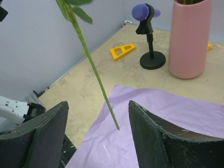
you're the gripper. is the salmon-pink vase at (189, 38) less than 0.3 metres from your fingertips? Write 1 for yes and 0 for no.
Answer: 0
